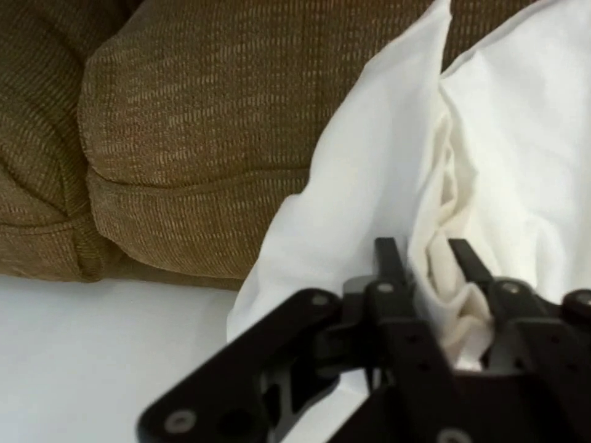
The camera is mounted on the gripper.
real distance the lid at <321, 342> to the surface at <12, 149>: Lid not visible.
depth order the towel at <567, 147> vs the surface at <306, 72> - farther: The surface at <306, 72>.
